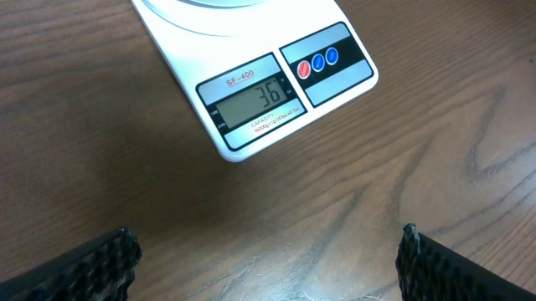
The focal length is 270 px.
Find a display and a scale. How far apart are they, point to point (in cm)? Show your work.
Display: at (263, 95), depth ≈ 20.4 cm
Scale: at (270, 63), depth ≈ 21.0 cm
Offset across the image ≈ 2.7 cm
Depth offset = 21.0 - 20.4 = 0.6 cm
Straight-line distance = √(offset across the image² + depth offset²) = √(2.7² + 0.6²) = 2.8 cm
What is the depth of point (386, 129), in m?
0.233
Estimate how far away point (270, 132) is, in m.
0.202
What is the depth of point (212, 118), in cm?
19.1
